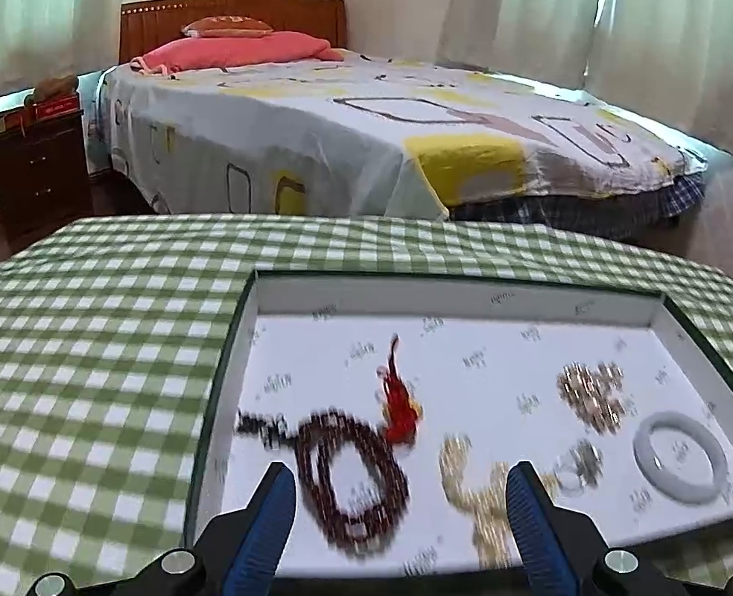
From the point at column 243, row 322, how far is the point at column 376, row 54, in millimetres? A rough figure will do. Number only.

2583

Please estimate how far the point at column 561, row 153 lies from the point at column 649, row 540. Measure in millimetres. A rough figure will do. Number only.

681

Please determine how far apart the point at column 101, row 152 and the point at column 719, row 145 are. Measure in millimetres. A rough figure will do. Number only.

2608

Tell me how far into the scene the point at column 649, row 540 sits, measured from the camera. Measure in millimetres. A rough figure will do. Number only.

144

